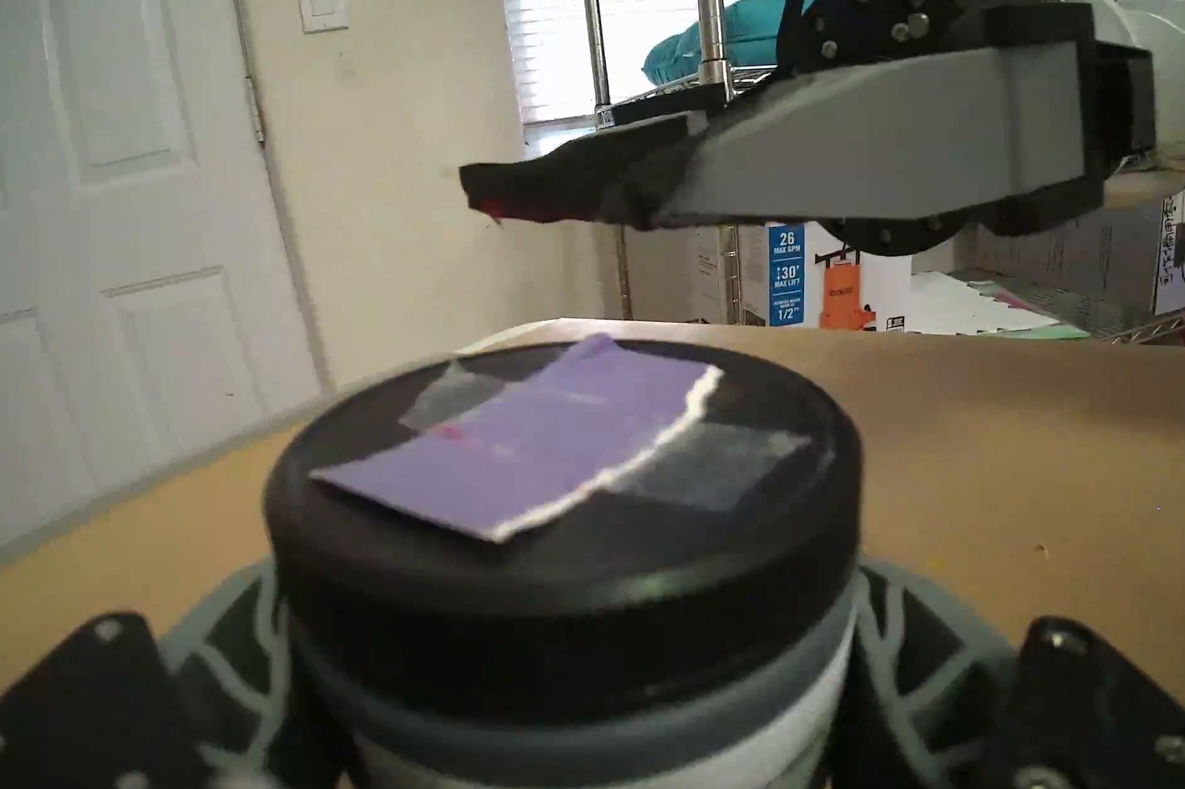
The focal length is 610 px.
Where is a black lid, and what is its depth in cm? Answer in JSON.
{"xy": [631, 604], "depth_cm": 4.9}
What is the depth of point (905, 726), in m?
0.06
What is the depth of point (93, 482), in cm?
103.9
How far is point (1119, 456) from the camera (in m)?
0.21
